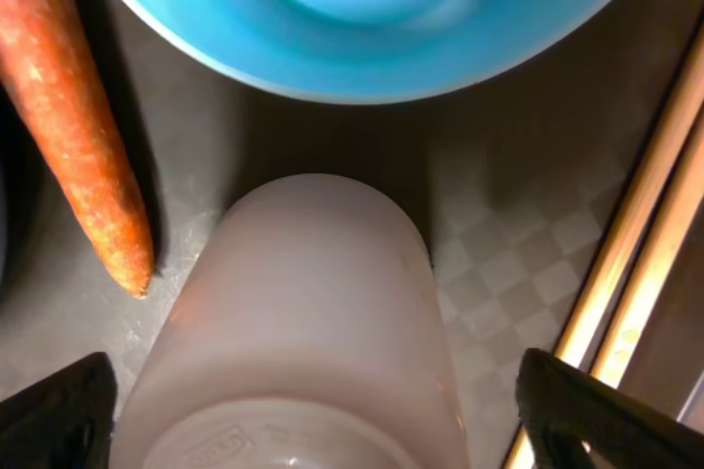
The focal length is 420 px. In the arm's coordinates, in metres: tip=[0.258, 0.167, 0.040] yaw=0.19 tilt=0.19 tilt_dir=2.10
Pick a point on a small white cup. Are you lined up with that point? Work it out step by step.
Small white cup: pixel (309, 313)
Spot straight below the gripper: (316, 300)
Error right in the picture ≈ 0.002 m
Error up in the picture ≈ 0.026 m (measured in the arm's xy plane; from this camera angle, the point appears below the landing spot)
Picture right, in the arm's axes = (cos(yaw), sin(yaw)) = (cos(0.19), sin(0.19)) = (0.982, 0.189)
Picture up, in the arm's axes = (-sin(yaw), cos(yaw)) = (-0.189, 0.982)
Move = error right * picture right + error up * picture up = 0.002 * (0.982, 0.189) + 0.026 * (-0.189, 0.982) = (-0.003, 0.026) m
Target = tip + move = (0.258, 0.167) + (-0.003, 0.026) = (0.255, 0.193) m
Distance to move = sqrt((-0.003)^2 + 0.026^2) = 0.026 m
Lined up (within 0.02 m)? 0.026 >= 0.02, so no
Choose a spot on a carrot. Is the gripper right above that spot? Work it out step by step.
Carrot: pixel (64, 130)
Spot straight below the gripper: (316, 300)
Error right in the picture ≈ -0.067 m
Error up in the picture ≈ 0.056 m
Picture right, in the arm's axes = (cos(yaw), sin(yaw)) = (cos(0.19), sin(0.19)) = (0.982, 0.189)
Picture up, in the arm's axes = (-sin(yaw), cos(yaw)) = (-0.189, 0.982)
Move = error right * picture right + error up * picture up = -0.067 * (0.982, 0.189) + 0.056 * (-0.189, 0.982) = (-0.076, 0.042) m
Target = tip + move = (0.258, 0.167) + (-0.076, 0.042) = (0.182, 0.209) m
Distance to move = sqrt((-0.076)^2 + 0.042^2) = 0.087 m
Lined up (within 0.02 m)? 0.087 >= 0.02, so no
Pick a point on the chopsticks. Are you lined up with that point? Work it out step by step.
Chopsticks: pixel (648, 248)
Spot straight below the gripper: (316, 300)
Error right in the picture ≈ 0.102 m
Error up in the picture ≈ 0.022 m
Picture right, in the arm's axes = (cos(yaw), sin(yaw)) = (cos(0.19), sin(0.19)) = (0.982, 0.189)
Picture up, in the arm's axes = (-sin(yaw), cos(yaw)) = (-0.189, 0.982)
Move = error right * picture right + error up * picture up = 0.102 * (0.982, 0.189) + 0.022 * (-0.189, 0.982) = (0.096, 0.041) m
Target = tip + move = (0.258, 0.167) + (0.096, 0.041) = (0.354, 0.208) m
Distance to move = sqrt(0.096^2 + 0.041^2) = 0.104 m
Lined up (within 0.02 m)? 0.104 >= 0.02, so no
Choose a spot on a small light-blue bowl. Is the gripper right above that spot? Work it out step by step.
Small light-blue bowl: pixel (364, 38)
Spot straight below the gripper: (316, 300)
Error right in the picture ≈ 0.013 m
Error up in the picture ≈ 0.081 m
Picture right, in the arm's axes = (cos(yaw), sin(yaw)) = (cos(0.19), sin(0.19)) = (0.982, 0.189)
Picture up, in the arm's axes = (-sin(yaw), cos(yaw)) = (-0.189, 0.982)
Move = error right * picture right + error up * picture up = 0.013 * (0.982, 0.189) + 0.081 * (-0.189, 0.982) = (-0.003, 0.082) m
Target = tip + move = (0.258, 0.167) + (-0.003, 0.082) = (0.255, 0.249) m
Distance to move = sqrt((-0.003)^2 + 0.082^2) = 0.082 m
Lined up (within 0.02 m)? 0.082 >= 0.02, so no
